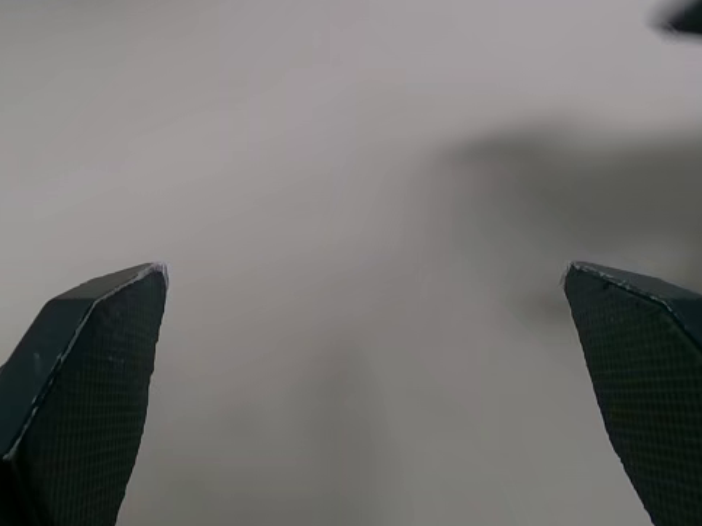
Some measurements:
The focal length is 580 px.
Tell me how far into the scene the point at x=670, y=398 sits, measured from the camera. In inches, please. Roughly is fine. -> 3 inches
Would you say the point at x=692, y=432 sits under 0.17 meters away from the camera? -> Yep
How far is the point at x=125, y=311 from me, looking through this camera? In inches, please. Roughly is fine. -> 3 inches
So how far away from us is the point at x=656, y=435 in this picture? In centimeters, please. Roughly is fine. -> 8 centimeters
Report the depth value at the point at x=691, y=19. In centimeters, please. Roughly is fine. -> 20 centimeters
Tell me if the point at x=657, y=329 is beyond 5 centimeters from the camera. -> Yep
